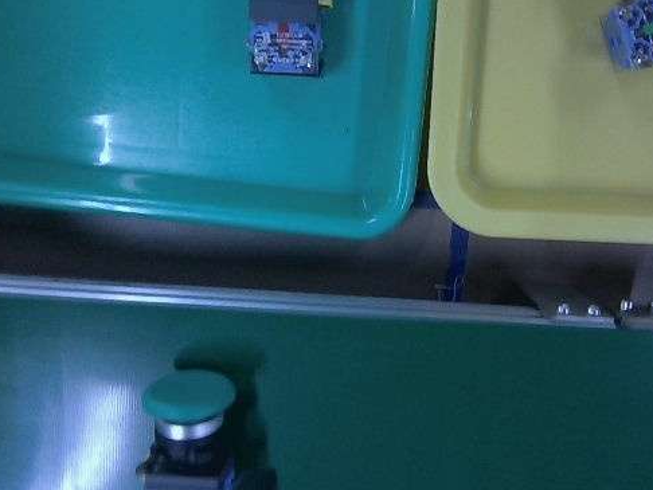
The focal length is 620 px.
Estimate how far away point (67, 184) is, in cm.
31.2
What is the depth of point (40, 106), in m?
0.32
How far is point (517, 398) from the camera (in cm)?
29.6
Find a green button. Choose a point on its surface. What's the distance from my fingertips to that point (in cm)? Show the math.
Where the fingertips would meet: pixel (463, 478), depth: about 16.0 cm
Green button: pixel (187, 395), depth: about 27.5 cm
Ahead = object depth - fingertip depth = 27.5 - 16.0 = 11.5 cm
Right of the fingertips: about -11.3 cm
Down from the fingertips: about 0.5 cm
Total distance = sqrt(ahead^2 + right^2 + down^2) = sqrt(11.5^2 + (-11.3)^2 + 0.5^2) = 16.1 cm
